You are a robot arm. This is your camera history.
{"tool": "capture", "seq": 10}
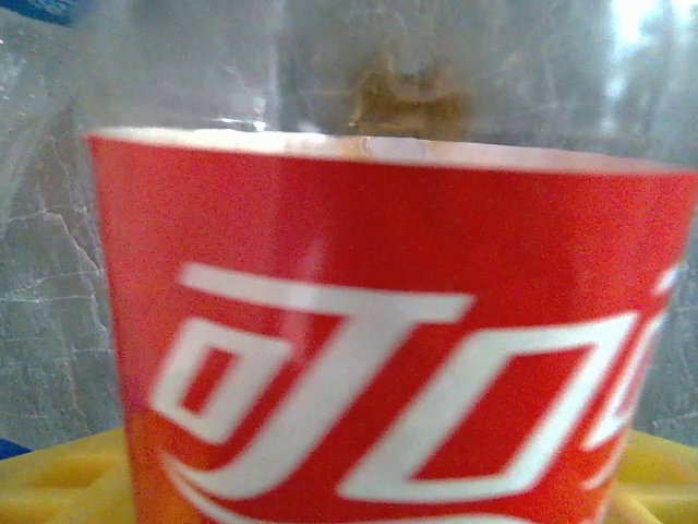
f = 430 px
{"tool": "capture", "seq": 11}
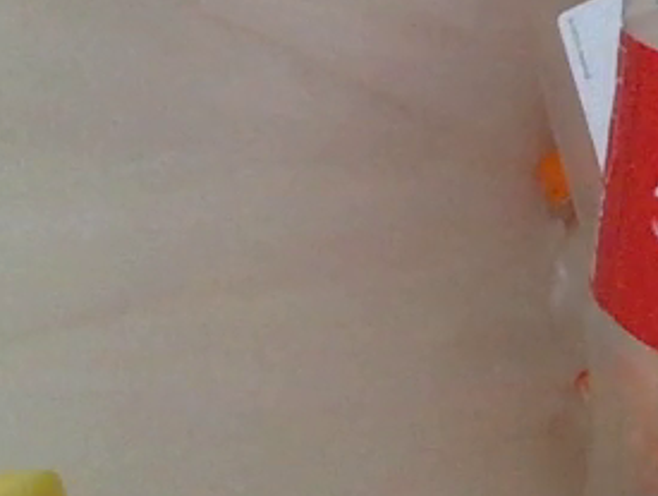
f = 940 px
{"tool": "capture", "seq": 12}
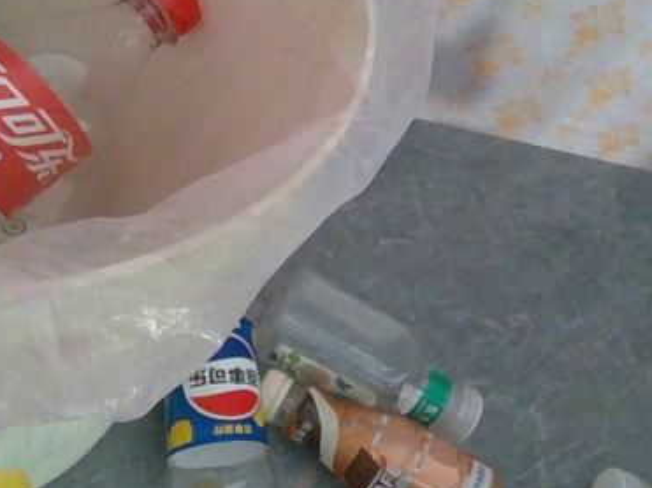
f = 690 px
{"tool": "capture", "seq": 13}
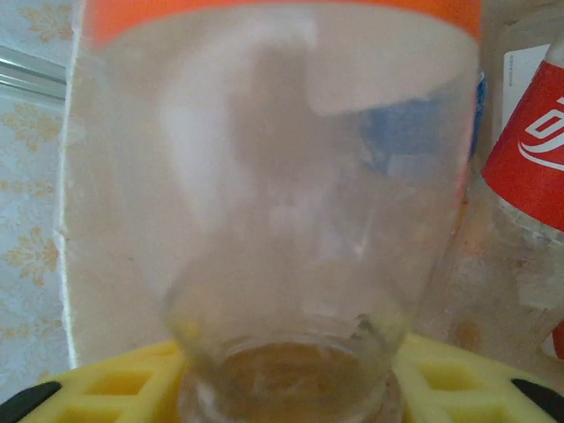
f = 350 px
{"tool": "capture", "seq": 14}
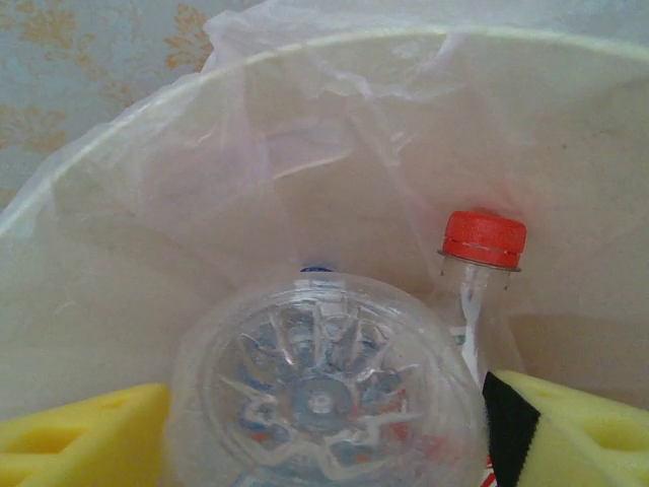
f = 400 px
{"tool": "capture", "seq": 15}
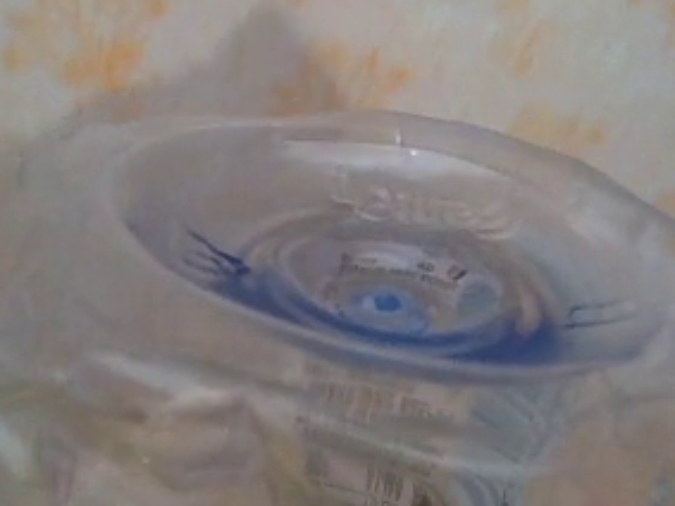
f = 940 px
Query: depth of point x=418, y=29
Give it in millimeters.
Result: Point x=418, y=29 sits about 339 millimeters away.
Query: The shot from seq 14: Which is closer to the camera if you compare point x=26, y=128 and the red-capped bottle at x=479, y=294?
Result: Going with the red-capped bottle at x=479, y=294.
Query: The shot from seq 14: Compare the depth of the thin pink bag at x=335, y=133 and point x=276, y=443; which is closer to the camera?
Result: It looks like point x=276, y=443 is nearer.
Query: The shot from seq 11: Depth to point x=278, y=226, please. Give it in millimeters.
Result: Estimated at 216 millimeters.
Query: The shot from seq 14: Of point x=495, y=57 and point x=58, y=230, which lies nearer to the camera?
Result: Going with point x=495, y=57.
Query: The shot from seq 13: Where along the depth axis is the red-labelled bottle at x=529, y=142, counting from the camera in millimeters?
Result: Its depth is about 119 millimeters.
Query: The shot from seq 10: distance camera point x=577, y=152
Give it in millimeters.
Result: The depth is 75 millimeters.
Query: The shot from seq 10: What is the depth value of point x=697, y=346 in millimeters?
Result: Point x=697, y=346 sits about 79 millimeters away.
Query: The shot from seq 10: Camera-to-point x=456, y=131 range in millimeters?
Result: About 78 millimeters from the camera.
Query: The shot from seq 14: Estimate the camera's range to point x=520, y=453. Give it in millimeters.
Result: Depth: 77 millimeters.
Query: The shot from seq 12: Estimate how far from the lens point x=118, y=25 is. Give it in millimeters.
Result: 305 millimeters, roughly.
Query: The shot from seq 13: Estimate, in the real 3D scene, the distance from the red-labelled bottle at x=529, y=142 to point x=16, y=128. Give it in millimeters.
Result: Estimated: 433 millimeters.
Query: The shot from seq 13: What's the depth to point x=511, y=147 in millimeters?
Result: I'd say 127 millimeters.
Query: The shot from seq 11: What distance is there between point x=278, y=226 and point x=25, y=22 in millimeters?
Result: It comes to 73 millimeters.
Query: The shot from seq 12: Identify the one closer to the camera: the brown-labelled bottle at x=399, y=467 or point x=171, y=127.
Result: Point x=171, y=127, it seems.
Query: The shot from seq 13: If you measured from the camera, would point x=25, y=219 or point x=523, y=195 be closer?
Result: It looks like point x=523, y=195 is nearer.
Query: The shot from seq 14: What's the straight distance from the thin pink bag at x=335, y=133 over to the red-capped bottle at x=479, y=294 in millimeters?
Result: Close to 87 millimeters.
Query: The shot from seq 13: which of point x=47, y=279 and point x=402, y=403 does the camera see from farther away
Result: It would be point x=47, y=279.
